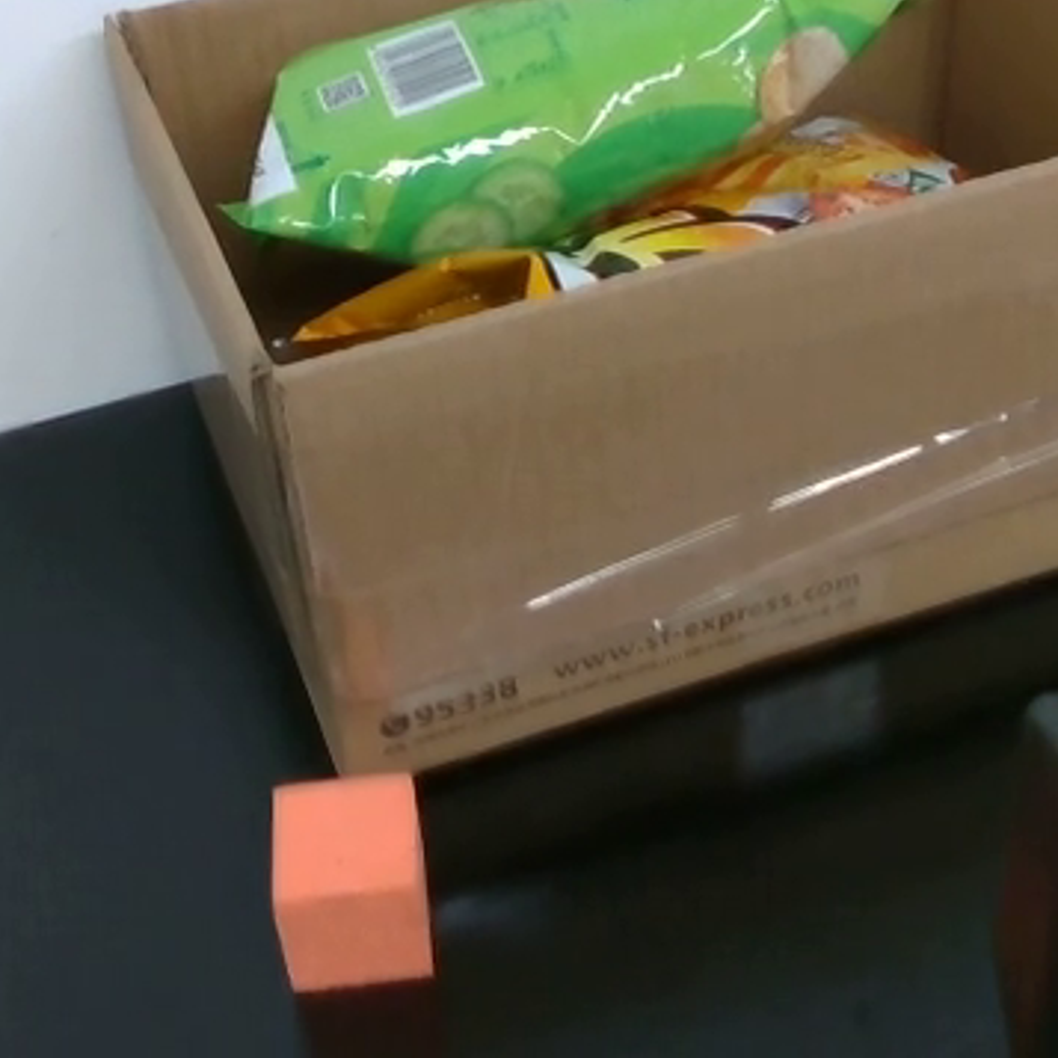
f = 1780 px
I'm curious how wide the orange foam cube is. Answer in centimeters. Leave out the unit.
Answer:
3.8
Of the packet at 496,122 and the box at 529,517, which has the smaller depth?
Answer:
box
The orange foam cube at 351,866 from the packet at 496,122, distance (centimeters)? Leave out the unit.
Answer:
21.9
